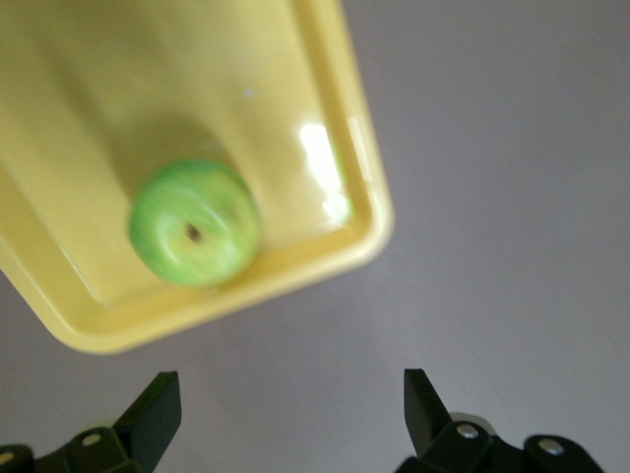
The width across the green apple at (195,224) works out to 0.075 m.
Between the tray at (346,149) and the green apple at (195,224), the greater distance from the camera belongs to the tray.
